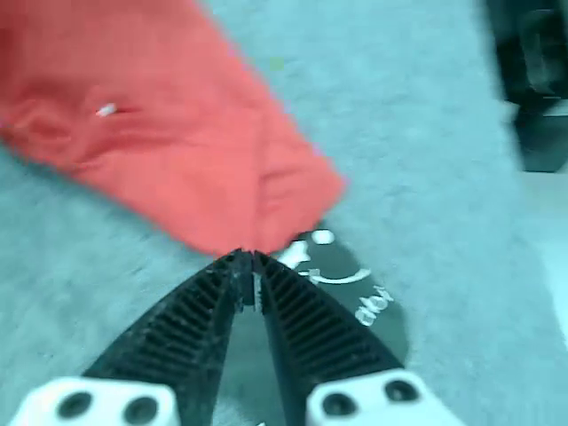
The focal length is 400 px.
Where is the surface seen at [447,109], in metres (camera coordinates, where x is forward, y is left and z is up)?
(0.359, -0.150, 0.087)

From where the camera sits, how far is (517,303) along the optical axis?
434 millimetres

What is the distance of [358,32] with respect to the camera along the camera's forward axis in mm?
315

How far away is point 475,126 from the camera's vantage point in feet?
1.228

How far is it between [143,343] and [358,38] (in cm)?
29.4

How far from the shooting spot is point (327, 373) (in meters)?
0.085

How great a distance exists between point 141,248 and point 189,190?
5.1cm

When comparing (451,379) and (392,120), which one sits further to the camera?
(451,379)

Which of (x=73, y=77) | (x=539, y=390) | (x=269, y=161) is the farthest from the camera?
(x=539, y=390)

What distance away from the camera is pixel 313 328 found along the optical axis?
0.097 meters

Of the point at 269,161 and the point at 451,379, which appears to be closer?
the point at 269,161

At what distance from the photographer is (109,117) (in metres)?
0.253

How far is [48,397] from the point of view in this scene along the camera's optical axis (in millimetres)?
73

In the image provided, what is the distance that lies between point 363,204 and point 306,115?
0.294ft

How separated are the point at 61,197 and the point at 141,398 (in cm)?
21.2

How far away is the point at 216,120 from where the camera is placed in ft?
0.921

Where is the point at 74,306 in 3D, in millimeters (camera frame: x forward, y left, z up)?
(261, 131, -64)

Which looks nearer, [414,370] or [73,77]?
[73,77]

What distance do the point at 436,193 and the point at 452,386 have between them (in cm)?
20.2

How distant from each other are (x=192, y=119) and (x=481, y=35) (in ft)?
0.902

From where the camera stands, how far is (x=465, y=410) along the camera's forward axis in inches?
16.71

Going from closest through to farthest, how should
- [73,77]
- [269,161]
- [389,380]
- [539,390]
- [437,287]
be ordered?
[389,380] < [73,77] < [269,161] < [437,287] < [539,390]

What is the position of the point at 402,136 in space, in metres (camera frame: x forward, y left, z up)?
(0.345, -0.106, 0.061)
